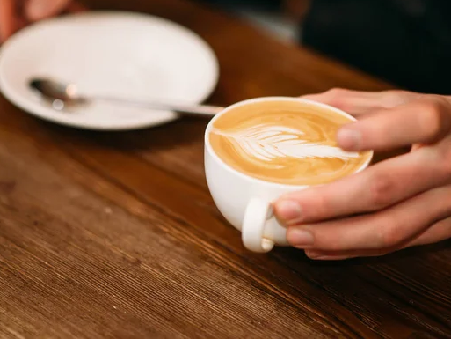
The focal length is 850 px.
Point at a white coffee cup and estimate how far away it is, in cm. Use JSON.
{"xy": [252, 190], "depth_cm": 41.7}
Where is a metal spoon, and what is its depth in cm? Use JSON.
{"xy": [75, 99], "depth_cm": 60.5}
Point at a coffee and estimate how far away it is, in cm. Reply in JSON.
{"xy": [284, 142], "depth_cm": 45.4}
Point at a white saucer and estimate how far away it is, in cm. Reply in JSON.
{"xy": [107, 66], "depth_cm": 66.1}
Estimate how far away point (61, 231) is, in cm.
49.0
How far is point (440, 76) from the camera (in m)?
0.717
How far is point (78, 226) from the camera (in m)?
0.494
